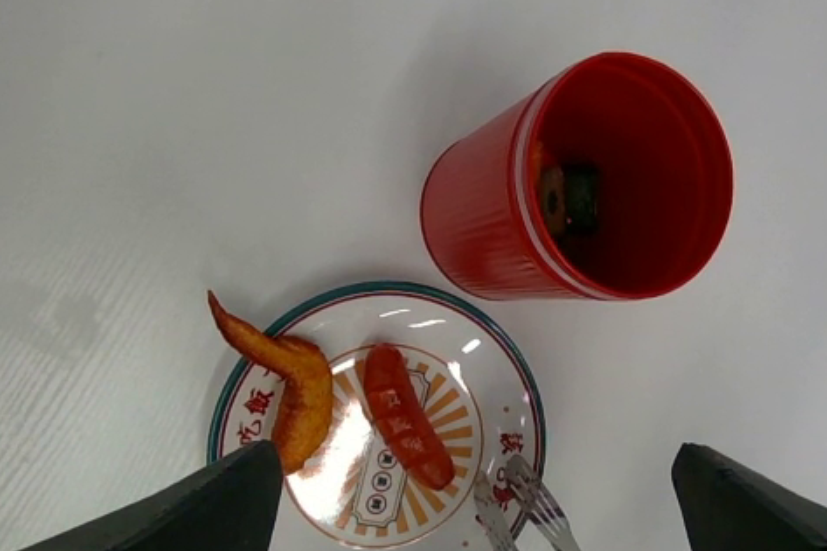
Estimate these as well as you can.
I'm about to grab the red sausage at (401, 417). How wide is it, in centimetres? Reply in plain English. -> A gripper closing on the red sausage at (401, 417) needs an opening of about 2.8 cm.
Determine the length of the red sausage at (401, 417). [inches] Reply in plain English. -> The overall length of the red sausage at (401, 417) works out to 3.6 in.
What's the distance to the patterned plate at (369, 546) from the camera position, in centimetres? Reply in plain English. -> The patterned plate at (369, 546) sits 41.5 cm from the camera.
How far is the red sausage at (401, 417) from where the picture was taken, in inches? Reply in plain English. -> The range from the camera to the red sausage at (401, 417) is 15.5 in.
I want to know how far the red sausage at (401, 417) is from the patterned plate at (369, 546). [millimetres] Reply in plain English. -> The vector from the red sausage at (401, 417) to the patterned plate at (369, 546) has a length of 86 mm.
